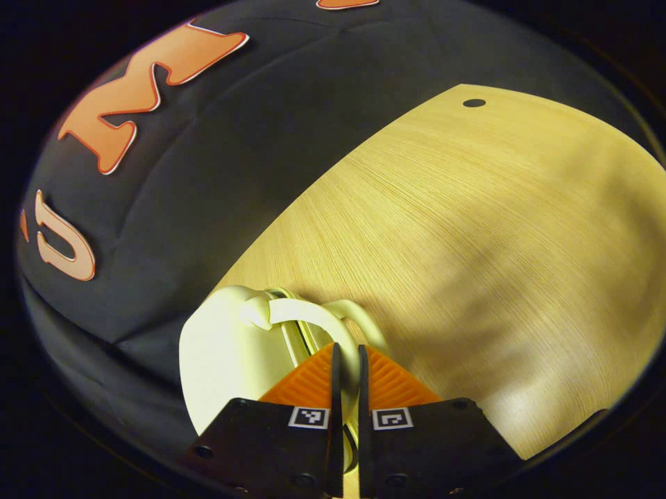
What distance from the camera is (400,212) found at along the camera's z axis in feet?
1.045

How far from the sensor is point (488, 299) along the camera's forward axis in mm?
182

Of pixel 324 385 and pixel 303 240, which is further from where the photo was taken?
pixel 303 240

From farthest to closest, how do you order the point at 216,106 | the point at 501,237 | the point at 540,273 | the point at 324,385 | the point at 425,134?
the point at 425,134 → the point at 216,106 → the point at 501,237 → the point at 540,273 → the point at 324,385

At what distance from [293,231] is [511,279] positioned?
0.411m

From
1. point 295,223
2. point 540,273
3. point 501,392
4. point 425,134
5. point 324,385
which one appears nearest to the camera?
point 324,385

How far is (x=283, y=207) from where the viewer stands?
19.83 inches

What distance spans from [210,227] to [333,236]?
0.285 metres

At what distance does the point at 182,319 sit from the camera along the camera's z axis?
0.611 m

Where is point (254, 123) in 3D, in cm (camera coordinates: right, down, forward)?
(-14.4, -25.6, 32.0)

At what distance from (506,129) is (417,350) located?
438 millimetres

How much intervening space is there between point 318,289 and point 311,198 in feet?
0.823

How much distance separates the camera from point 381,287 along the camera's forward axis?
0.276m

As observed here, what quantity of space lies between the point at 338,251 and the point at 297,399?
294mm

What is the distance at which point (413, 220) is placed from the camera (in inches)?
11.70

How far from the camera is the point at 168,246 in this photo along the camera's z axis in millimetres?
417

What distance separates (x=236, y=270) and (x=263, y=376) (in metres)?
0.481

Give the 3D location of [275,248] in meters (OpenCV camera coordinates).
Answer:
(-0.129, -0.003, 0.488)

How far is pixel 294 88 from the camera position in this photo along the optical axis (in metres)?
0.296

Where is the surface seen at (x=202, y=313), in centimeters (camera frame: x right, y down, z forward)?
(-13.3, 7.2, 18.9)

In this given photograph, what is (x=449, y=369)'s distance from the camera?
0.170m

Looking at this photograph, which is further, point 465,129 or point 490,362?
point 465,129

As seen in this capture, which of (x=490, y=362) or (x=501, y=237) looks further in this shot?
(x=501, y=237)
